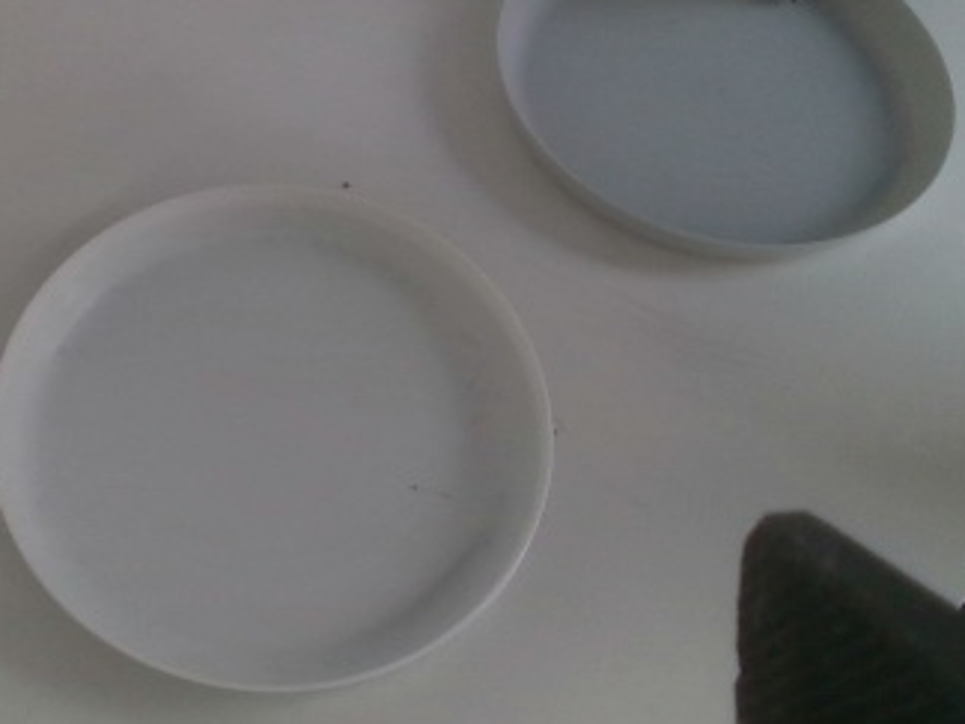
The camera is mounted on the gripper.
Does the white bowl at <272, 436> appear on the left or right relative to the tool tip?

left

